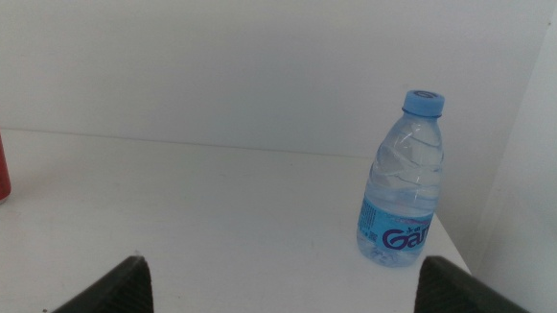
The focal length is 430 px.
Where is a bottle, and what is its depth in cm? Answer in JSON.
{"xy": [403, 185], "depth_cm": 37.3}
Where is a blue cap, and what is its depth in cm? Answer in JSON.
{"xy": [425, 102], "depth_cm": 34.2}
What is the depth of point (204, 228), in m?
0.452
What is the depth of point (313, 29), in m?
0.555
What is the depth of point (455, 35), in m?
0.553
